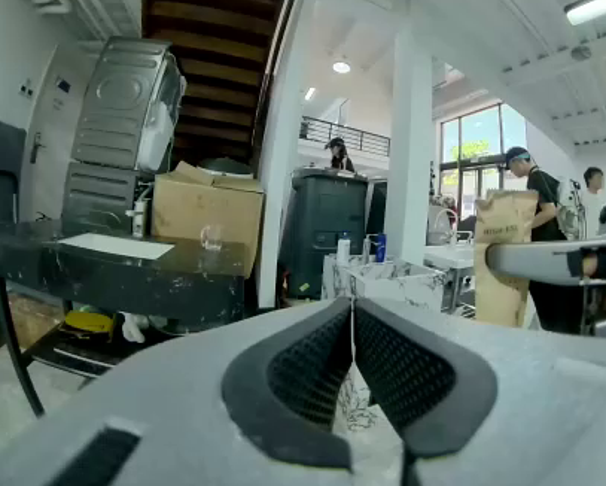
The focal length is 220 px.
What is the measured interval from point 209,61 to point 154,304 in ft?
7.702

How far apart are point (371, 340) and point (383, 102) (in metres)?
5.231

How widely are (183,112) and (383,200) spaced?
2.445 meters

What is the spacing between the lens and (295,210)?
1.625 metres

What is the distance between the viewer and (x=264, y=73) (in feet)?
6.092

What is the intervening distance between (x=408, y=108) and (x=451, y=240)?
1210mm

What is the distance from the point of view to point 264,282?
146.1 cm

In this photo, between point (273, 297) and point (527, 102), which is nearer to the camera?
point (273, 297)

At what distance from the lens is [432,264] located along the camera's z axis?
1438 millimetres

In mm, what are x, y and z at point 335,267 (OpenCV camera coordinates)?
(159, 124, 1126)

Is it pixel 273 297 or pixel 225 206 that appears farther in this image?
pixel 273 297

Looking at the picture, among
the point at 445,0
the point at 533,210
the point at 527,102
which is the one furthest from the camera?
the point at 527,102

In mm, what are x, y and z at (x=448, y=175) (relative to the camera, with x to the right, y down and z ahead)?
(3841, -1681, 4946)

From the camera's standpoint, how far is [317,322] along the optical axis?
9.5 cm

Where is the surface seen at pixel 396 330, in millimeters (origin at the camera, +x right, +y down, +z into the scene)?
(34, 35, 82)

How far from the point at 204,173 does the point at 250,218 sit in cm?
65.2

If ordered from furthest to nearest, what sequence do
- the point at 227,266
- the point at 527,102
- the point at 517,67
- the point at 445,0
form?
the point at 527,102 → the point at 517,67 → the point at 445,0 → the point at 227,266

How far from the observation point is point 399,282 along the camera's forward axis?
2.929 feet

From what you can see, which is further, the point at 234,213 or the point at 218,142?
the point at 218,142

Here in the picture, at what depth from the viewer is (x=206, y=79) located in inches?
78.11

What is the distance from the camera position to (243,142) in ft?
9.047

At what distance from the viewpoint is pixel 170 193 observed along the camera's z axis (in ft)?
3.381

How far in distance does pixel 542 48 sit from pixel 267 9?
2.859 meters
